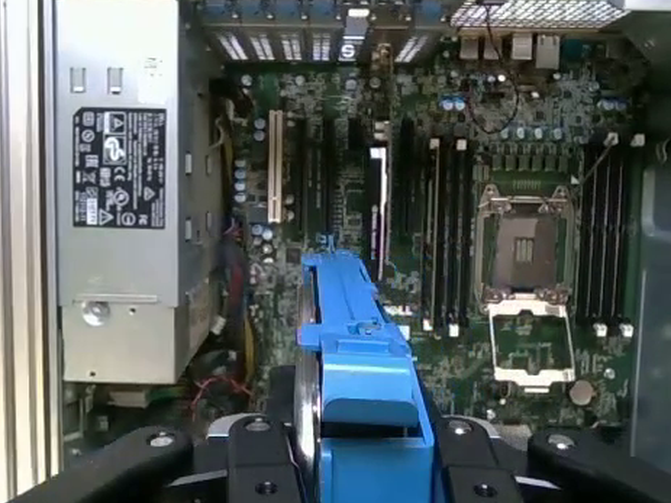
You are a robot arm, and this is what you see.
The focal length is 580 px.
[request] At which pixel can you see the motherboard, and how far away, in centimetres?
[reply] x=492, y=155, 44 centimeters
[request] i need the depth for point x=580, y=280
[centimetres]
[reply] 46 centimeters
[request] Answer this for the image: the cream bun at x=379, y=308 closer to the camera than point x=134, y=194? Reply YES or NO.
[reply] I can't find the cream bun in this picture.
